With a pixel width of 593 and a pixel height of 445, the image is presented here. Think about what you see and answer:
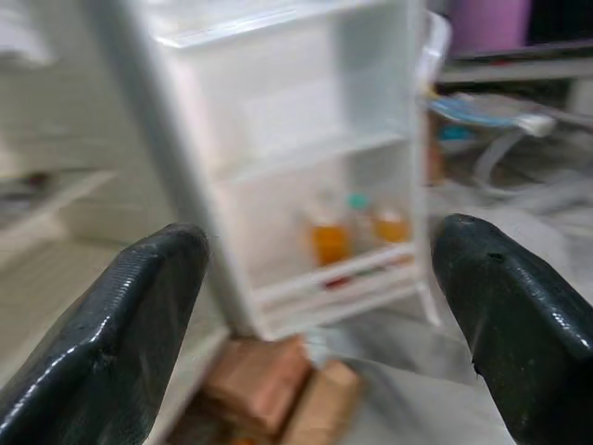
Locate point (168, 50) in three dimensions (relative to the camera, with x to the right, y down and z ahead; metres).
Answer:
(-0.164, -0.211, 0.467)

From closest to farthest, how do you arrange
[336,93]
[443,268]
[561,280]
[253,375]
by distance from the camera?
[561,280] < [443,268] < [336,93] < [253,375]

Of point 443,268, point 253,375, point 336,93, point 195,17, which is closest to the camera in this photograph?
point 443,268

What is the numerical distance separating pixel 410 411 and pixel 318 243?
474mm

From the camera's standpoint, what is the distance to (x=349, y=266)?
700 mm

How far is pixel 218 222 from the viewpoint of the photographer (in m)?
0.591

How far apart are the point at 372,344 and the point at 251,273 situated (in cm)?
48.9

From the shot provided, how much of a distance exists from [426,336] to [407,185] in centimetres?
52.5

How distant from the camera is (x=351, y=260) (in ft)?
2.309

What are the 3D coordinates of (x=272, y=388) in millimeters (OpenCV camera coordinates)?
(-58, 362, 809)

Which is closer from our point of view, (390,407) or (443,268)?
(443,268)

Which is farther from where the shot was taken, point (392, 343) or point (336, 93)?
point (392, 343)

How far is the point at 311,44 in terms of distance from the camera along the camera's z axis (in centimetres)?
56.9

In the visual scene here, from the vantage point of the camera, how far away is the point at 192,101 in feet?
1.838

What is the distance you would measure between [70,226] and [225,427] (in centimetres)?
58.6

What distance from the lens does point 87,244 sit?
0.815 meters

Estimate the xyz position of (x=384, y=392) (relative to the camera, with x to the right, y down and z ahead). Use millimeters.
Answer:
(204, 414, 904)

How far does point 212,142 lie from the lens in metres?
0.599

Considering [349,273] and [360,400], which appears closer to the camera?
[349,273]

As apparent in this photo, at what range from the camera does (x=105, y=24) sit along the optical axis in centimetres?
50.1

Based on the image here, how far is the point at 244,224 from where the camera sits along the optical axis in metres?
0.668

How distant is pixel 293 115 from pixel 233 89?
0.104m

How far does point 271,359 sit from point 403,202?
0.448m
